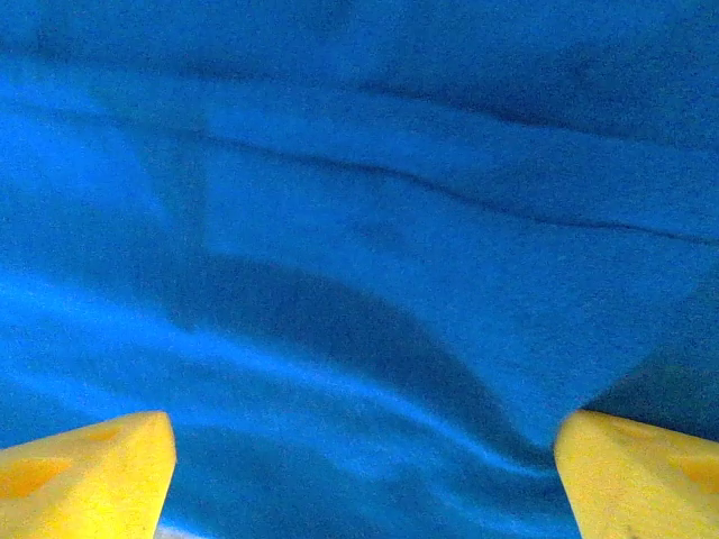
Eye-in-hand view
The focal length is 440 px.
1. Euclidean distance, fingertips → the blue cloth at (x=367, y=238)?
4.2 cm
